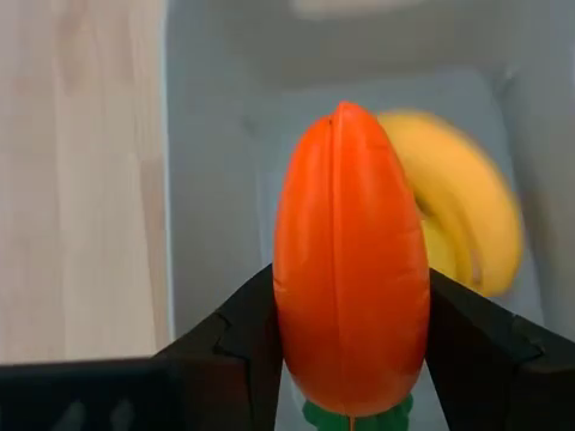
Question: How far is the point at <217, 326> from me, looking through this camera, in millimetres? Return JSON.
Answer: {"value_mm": 72}

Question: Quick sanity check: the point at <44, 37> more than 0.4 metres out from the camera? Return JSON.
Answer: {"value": false}

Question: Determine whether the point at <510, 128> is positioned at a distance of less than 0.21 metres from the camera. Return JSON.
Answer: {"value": true}

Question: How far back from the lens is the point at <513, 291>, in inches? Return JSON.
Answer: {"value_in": 6.1}

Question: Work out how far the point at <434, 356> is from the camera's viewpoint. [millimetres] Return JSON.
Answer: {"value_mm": 85}

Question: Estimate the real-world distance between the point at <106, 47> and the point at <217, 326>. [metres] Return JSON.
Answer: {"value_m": 0.209}

